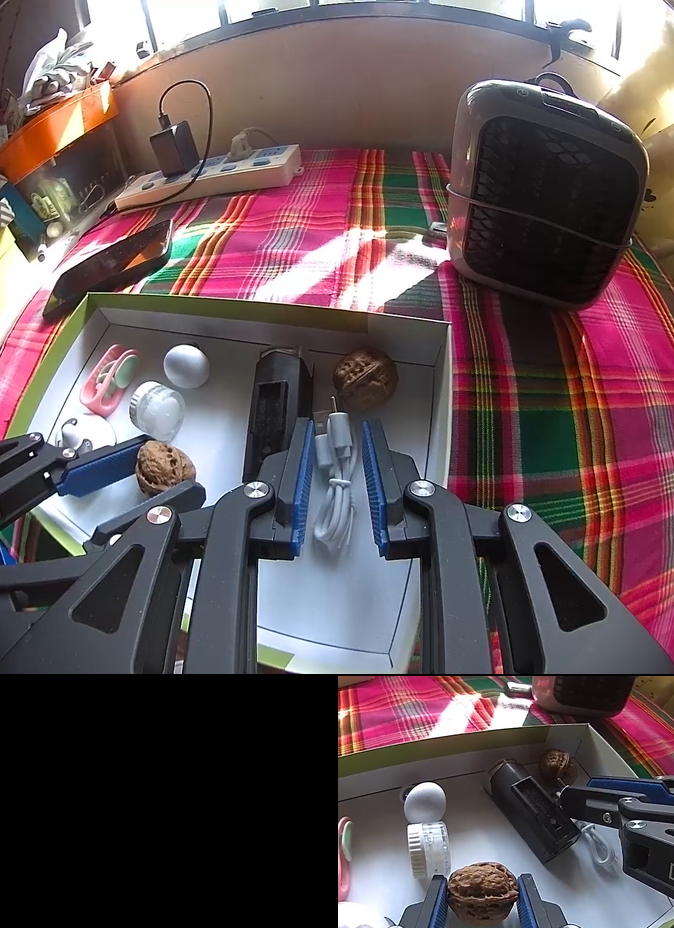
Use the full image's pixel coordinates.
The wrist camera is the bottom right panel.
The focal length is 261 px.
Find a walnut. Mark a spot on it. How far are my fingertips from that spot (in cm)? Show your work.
Where the fingertips would meet: pixel (480, 883), depth ≈ 13.1 cm
Walnut: pixel (483, 897), depth ≈ 10.5 cm
Ahead = object depth - fingertip depth = 10.5 - 13.1 = -2.6 cm
Right of the fingertips ≈ 0.1 cm
Down from the fingertips ≈ -0.1 cm
Distance = sqrt(ahead^2 + right^2 + down^2) = sqrt((-2.6)^2 + 0.1^2 + (-0.1)^2) = 2.6 cm
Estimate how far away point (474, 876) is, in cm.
10.7
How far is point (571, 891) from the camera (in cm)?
13.5
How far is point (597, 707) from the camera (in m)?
0.24
